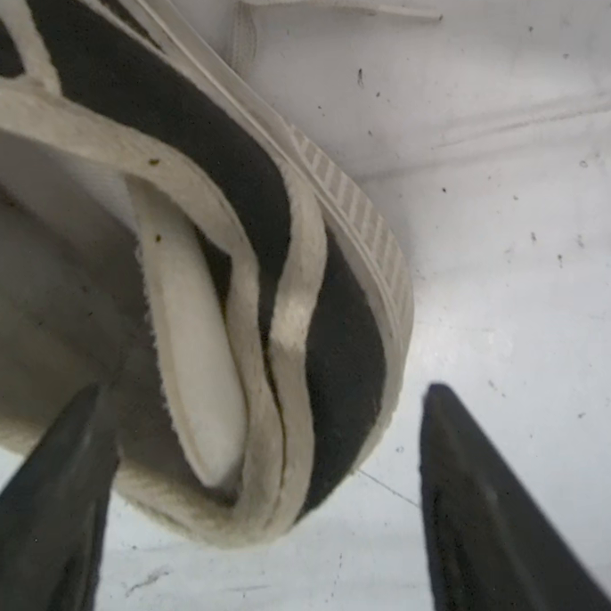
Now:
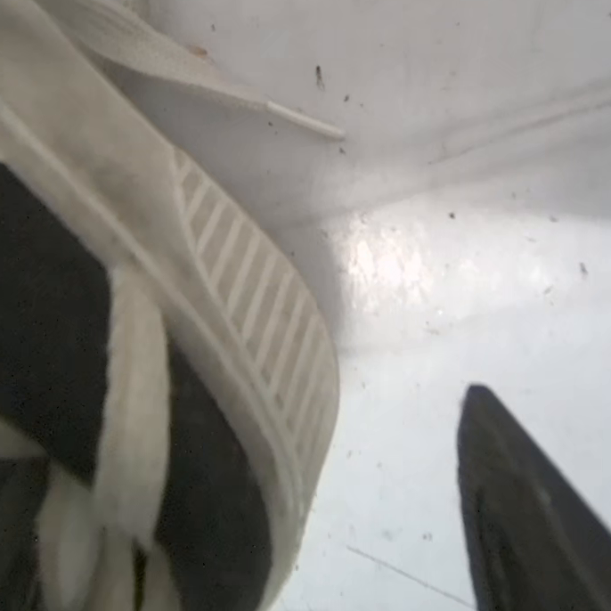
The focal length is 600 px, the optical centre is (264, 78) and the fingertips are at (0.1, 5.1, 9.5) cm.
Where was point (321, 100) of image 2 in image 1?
[360, 93]
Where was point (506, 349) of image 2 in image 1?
[473, 295]
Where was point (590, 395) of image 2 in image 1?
[531, 335]
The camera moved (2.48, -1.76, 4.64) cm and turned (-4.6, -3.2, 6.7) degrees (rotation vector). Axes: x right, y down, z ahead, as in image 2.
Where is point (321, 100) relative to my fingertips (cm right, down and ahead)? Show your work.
Same point in image 1: (360, 93)
Lens distortion: small
Without the rotation = (360, 93) rotated by (4.6, 3.2, -6.7) degrees = (393, 31)
Shift in x = 393 - 321 = 72 px
Pixels from centre = 393 - 264 = 129 px
Depth = (focal length * move right - pixels from centre * move ahead) / shift = (600 * 2.48 - 129 * 4.64) / 72 = (1488 - 598.56) / 72 = 889.44 / 72 = 12.4 cm
Right of the camera = (x - centre x) * depth / focal length = (321 - 264) * 12.4 / 600 = 1.2 cm
Down from the camera = (y - centre y) * depth / focal length = (100 - 78) * 12.4 / 600 = 0.5 cm
From the fingertips = (right, down, depth) - fingertips = (1.2, 0.5, 12.4) - (0.1, 5.1, 9.5) = (1.1, -4.6, 2.9) cm
Between the fingers? no
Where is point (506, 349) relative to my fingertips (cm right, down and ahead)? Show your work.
Same point in image 1: (473, 295)
Lens distortion: small
Without the rotation = (473, 295) rotated by (4.6, 3.2, -6.7) degrees = (527, 219)
Shift in y = 219 - 349 = -130 px
Pixels from centre = 219 - 78 = 141 px
Depth = (focal length * move down - pixels from centre * move ahead) / shift = (600 * (-1.76) - 141 * 4.64) / (-130) = (-1056 - 654.24) / (-130) = -1710.24 / (-130) = 13.2 cm
Right of the camera ~ 5.3 cm
Down from the camera ~ 5.6 cm
From the fingertips = (right, down, depth) - fingertips = (5.3, 5.6, 13.2) - (0.1, 5.1, 9.5) = (5.2, 0.5, 3.7) cm
Between the fingers? no
